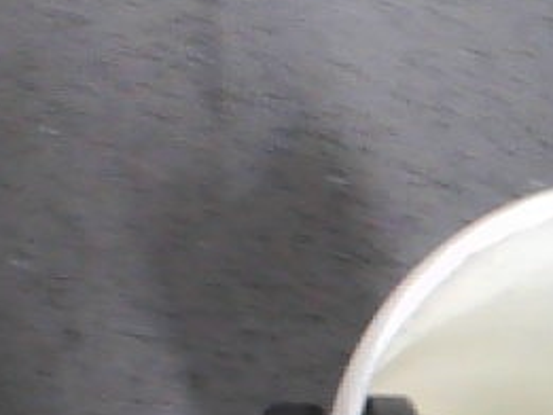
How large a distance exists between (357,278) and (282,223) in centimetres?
3.0

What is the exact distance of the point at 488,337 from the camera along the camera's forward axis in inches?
6.58

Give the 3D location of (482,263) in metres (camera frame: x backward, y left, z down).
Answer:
(-0.130, -0.026, 0.007)

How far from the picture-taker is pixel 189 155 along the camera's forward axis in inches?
13.68

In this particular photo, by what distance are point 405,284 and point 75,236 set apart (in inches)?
9.02

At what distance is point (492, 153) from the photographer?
0.351 meters

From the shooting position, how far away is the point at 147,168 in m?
0.345

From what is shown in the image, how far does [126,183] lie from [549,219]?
0.235 m

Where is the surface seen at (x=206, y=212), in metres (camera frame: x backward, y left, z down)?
(-0.339, 0.023, 0.002)

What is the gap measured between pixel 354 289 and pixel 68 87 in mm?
119

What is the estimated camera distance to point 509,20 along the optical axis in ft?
1.230

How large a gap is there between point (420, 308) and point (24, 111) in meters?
0.252

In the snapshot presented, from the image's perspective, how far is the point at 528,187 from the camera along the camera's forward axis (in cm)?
34.6

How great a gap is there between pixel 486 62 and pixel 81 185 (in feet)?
0.480

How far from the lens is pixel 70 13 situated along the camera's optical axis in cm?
36.9

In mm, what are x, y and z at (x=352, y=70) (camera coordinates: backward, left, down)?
(-364, -26, -48)

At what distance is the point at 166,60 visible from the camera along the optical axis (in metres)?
0.363

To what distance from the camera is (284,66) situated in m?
0.364
